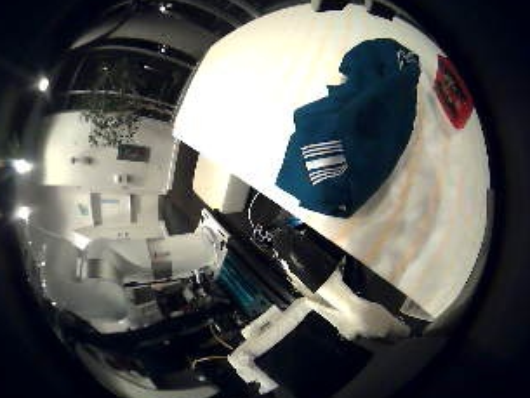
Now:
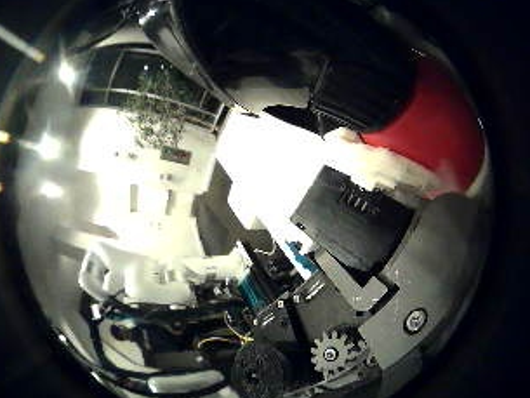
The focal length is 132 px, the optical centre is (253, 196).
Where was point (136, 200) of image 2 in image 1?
[98, 211]
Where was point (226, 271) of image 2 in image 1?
[192, 261]
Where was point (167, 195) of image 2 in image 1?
[129, 200]
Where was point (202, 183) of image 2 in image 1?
[165, 181]
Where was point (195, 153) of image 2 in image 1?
[155, 149]
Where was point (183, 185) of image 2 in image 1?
[145, 186]
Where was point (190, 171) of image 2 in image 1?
[150, 169]
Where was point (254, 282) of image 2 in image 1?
[240, 267]
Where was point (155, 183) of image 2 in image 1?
[115, 188]
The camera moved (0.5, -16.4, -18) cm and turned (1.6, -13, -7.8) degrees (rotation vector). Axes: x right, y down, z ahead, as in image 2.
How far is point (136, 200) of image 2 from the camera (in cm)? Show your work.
Same point in image 1: (98, 211)
Lens distortion: too large to triangulate
Depth by eye ~ 276.6 cm
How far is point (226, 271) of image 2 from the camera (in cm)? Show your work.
Same point in image 1: (192, 261)
Lens distortion: too large to triangulate
Depth by eye ~ 48.1 cm
